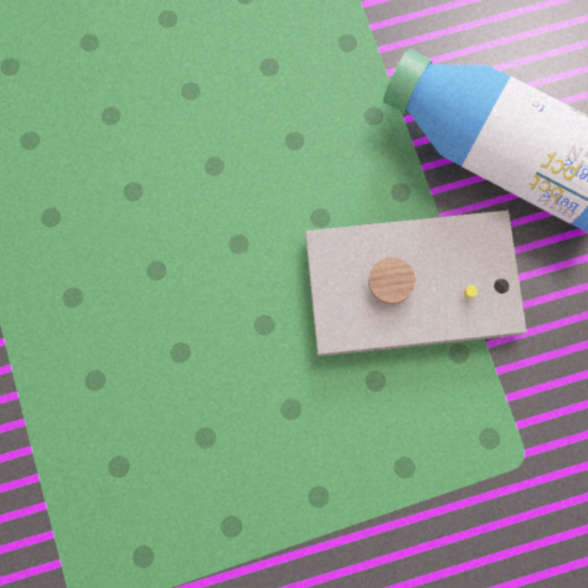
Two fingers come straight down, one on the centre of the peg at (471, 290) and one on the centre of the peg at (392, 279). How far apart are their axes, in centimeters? About 4 centimeters.
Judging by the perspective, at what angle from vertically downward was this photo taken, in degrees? About 10°.
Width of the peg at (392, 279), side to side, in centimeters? About 2 centimeters.
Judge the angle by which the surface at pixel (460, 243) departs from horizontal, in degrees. About 0°.
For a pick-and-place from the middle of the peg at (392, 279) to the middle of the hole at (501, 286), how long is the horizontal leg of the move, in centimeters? About 6 centimeters.
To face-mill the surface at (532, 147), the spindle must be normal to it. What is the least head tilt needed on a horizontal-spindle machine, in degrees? About 64°.
